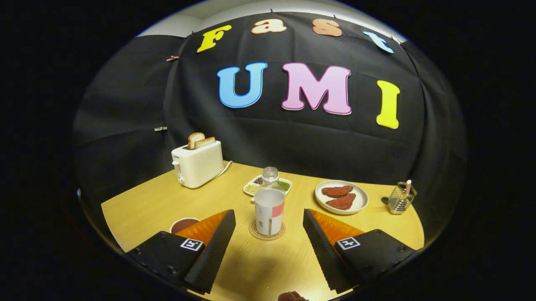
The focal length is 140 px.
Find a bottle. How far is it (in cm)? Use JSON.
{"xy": [269, 205], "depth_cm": 22.5}
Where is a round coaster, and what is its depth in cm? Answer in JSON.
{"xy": [268, 237], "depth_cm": 25.9}
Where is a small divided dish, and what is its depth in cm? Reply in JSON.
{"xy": [251, 186], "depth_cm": 49.6}
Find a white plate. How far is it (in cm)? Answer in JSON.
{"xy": [359, 201], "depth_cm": 37.7}
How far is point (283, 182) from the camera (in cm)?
52.7
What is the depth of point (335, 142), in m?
0.620
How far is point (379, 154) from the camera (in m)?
0.564
